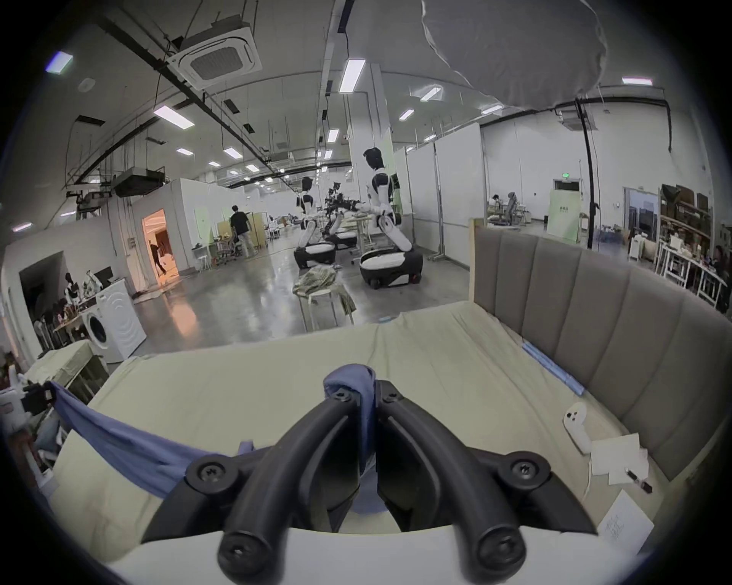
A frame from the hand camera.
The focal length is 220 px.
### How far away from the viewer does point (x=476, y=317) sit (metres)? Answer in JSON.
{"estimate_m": 0.79}

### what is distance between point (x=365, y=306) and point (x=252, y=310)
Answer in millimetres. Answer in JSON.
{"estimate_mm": 1320}

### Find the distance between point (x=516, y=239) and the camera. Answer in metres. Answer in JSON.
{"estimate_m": 0.60}

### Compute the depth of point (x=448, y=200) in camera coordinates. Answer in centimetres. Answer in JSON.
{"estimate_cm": 260}

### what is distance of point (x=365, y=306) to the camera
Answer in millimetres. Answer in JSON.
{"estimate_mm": 2033}

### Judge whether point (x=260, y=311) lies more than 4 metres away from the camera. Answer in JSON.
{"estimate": false}

